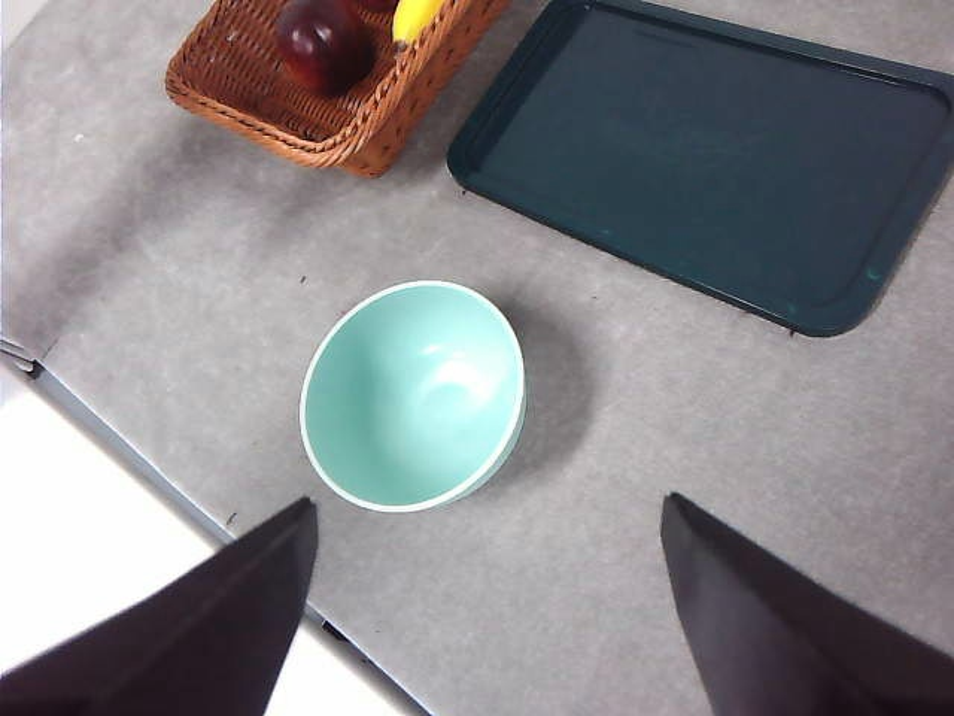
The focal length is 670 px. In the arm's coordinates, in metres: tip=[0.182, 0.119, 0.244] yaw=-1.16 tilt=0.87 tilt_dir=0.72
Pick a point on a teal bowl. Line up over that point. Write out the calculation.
Teal bowl: pixel (415, 394)
Spot straight below the gripper: (649, 618)
Offset right in the image ≈ -0.120 m
Offset up in the image ≈ 0.121 m
Image right, in the arm's axes = (cos(yaw), sin(yaw)) = (cos(-1.16), sin(-1.16)) = (0.399, -0.917)
Image up, in the arm's axes = (-sin(yaw), cos(yaw)) = (0.917, 0.399)
Move = offset right × image right + offset up × image up = -0.120 × (0.399, -0.917) + 0.121 × (0.917, 0.399) = (0.063, 0.158) m
New position = tip + move = (0.182, 0.119) + (0.063, 0.158) = (0.245, 0.277) m
Distance to move = √(0.063² + 0.158²) = 0.170 m
Lined up before moving (within 0.02 m)? 0.170 ≥ 0.02, so no
